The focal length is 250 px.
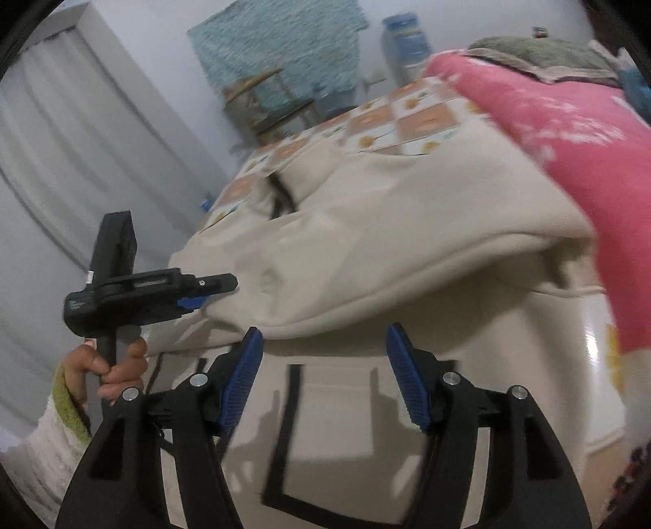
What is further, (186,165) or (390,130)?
(186,165)

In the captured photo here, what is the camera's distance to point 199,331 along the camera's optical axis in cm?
25.4

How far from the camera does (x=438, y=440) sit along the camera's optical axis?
0.05 metres

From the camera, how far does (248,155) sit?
1.77 m

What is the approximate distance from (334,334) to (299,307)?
0.03 m

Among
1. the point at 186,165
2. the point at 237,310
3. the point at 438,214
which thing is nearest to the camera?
the point at 438,214

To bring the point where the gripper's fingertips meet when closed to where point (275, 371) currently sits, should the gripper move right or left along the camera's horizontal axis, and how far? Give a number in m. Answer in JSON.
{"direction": "left", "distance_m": 0.040}

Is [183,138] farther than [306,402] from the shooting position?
Yes

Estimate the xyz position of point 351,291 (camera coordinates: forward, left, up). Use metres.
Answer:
(0.149, -0.017, -0.014)

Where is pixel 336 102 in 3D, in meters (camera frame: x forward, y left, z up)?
(1.629, -0.105, 1.281)

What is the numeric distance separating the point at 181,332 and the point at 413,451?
0.921ft

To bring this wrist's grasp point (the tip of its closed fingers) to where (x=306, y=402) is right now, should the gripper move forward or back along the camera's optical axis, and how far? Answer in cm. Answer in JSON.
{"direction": "forward", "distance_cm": 3.4}

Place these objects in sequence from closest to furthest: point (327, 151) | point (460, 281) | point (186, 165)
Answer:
point (460, 281)
point (327, 151)
point (186, 165)

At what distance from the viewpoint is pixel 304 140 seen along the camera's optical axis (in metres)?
0.53

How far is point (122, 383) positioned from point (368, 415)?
204mm

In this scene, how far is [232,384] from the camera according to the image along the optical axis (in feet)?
0.24

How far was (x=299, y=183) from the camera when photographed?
315mm

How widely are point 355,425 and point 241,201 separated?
438mm

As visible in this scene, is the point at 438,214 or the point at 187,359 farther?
the point at 187,359

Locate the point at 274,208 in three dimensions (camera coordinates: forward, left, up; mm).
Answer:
(339, 67, 83)

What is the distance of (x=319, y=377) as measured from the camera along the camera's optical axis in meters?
0.17

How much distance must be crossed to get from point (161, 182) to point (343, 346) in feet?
5.58

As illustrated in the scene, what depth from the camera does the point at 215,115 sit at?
159.3cm

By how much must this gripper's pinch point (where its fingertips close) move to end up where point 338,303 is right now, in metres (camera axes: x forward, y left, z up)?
(0.026, -0.009, 0.014)

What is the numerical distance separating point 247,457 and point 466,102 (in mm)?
542

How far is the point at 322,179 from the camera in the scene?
0.31m

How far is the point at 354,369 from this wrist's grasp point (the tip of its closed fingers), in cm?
5.2
